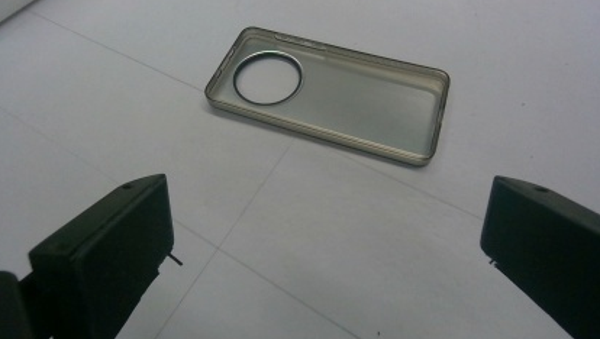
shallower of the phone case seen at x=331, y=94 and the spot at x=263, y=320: the spot at x=263, y=320
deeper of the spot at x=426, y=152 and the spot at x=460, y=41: the spot at x=460, y=41
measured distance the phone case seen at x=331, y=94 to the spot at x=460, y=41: 11.7 cm
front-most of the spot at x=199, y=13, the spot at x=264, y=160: the spot at x=264, y=160
